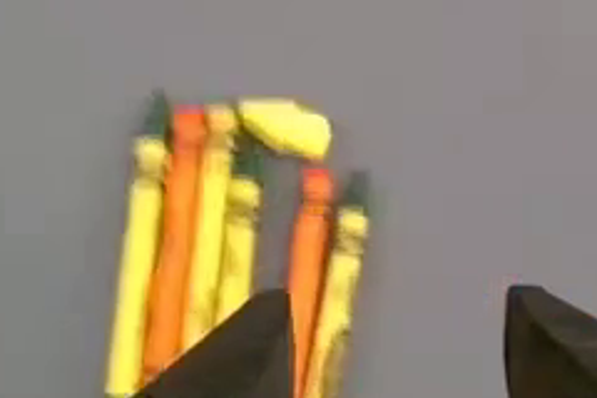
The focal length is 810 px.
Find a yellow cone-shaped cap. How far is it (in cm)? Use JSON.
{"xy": [287, 125], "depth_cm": 22.8}
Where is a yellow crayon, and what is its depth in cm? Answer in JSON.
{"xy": [327, 366], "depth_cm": 22.5}
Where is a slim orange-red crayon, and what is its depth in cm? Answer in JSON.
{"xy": [187, 133], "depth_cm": 22.1}
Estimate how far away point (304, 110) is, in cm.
23.6
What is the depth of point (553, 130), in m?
0.258
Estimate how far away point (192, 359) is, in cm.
8.4
